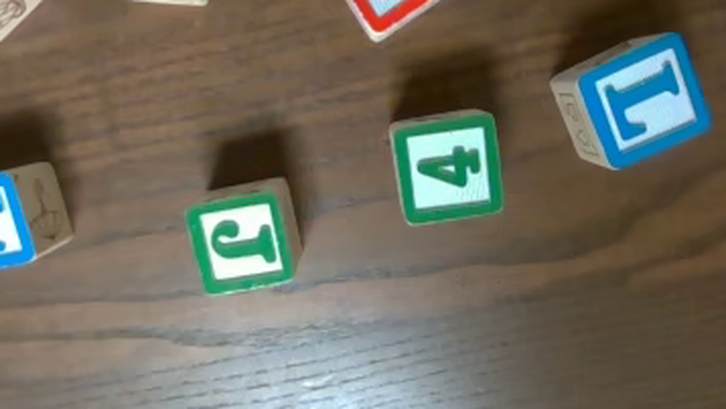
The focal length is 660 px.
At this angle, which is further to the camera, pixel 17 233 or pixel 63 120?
pixel 63 120

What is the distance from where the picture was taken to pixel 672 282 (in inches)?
9.36

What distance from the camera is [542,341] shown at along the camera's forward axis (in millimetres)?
242

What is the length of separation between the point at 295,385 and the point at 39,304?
0.339 feet

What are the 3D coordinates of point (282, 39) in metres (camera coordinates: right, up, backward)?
(-0.027, 0.055, -0.223)

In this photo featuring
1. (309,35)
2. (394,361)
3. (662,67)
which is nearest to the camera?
(662,67)

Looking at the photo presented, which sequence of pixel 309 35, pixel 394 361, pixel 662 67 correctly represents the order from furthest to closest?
1. pixel 394 361
2. pixel 309 35
3. pixel 662 67

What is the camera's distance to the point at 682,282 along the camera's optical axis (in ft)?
0.78

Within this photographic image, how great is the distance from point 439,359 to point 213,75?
0.13 metres

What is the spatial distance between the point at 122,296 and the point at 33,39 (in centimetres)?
9.6

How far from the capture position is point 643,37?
21.1cm

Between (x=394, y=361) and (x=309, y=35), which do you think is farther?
(x=394, y=361)

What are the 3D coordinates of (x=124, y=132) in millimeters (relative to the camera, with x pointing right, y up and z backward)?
(-84, 25, -229)

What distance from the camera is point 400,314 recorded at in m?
0.24

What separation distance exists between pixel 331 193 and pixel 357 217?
0.50 inches

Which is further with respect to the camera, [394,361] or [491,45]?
[394,361]

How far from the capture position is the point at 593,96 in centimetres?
19.7

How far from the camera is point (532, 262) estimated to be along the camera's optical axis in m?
0.24

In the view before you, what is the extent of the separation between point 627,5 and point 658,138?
5.0cm

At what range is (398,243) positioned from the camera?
0.774ft

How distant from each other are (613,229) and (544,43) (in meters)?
0.07

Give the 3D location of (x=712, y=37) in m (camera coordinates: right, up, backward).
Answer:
(0.110, 0.052, -0.223)

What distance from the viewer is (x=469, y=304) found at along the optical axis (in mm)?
240
